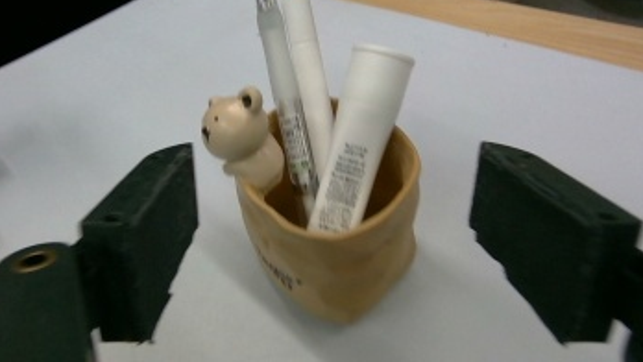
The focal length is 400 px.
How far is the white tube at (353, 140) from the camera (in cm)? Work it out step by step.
Real size ≈ 2.0 cm
Edges: (334, 135), (384, 148)
Apparent size = √((384 - 334)² + (148 - 135)²) = 52 px
Distance = focal length · real size / apparent size = 400 · 2.0 / 52 = 15.4 cm
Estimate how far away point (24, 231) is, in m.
0.262
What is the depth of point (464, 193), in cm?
22.9
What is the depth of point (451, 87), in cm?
29.6
